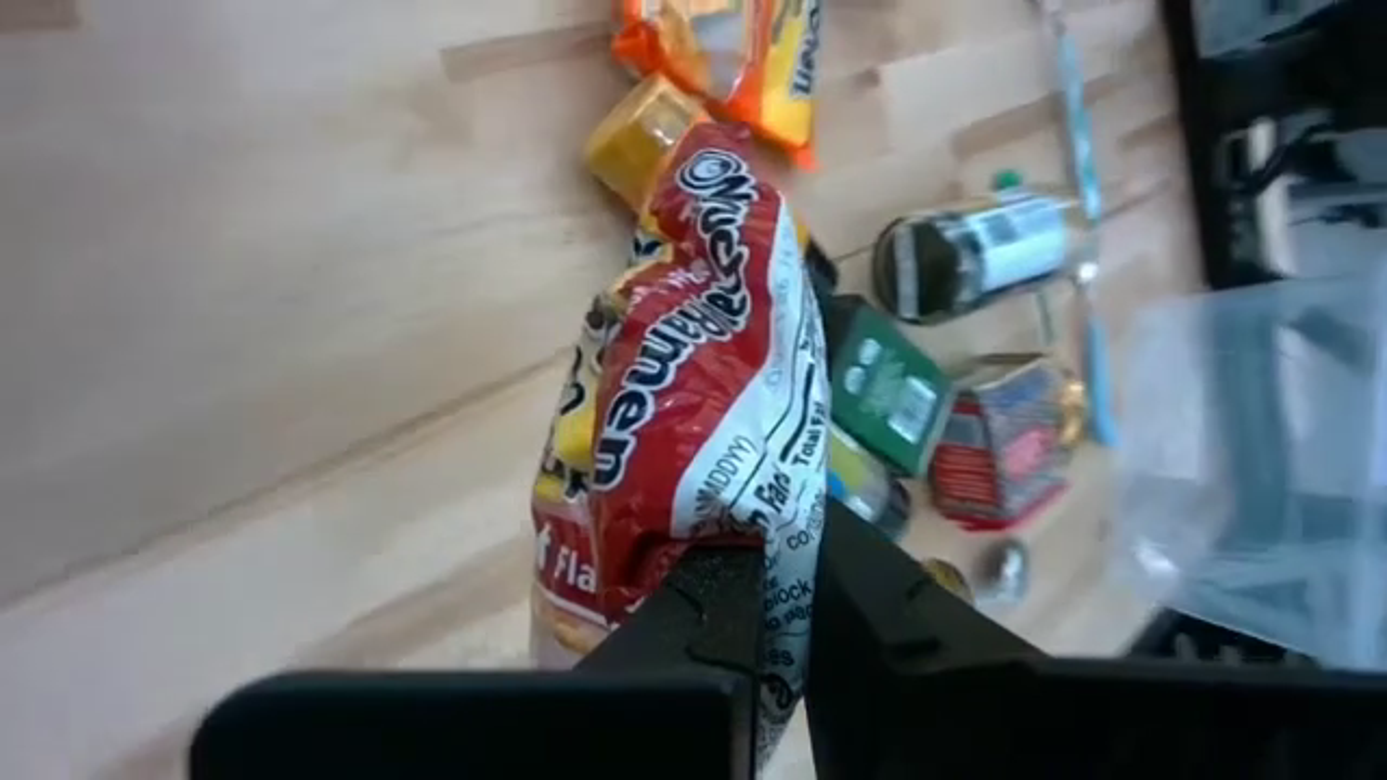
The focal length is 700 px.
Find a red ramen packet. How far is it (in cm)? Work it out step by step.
Pixel: (701, 464)
Edges: (589, 424), (824, 450)
Size in the image = sqrt((824 - 589)^2 + (450 - 424)^2) = 236 px
True size: about 3.0 cm
Distance from the camera = focal length * true size / size in the image = 700 * 3.0 / 236 = 8.9 cm
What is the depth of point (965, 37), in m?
0.408
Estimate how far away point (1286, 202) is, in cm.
60.0
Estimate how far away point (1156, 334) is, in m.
0.523
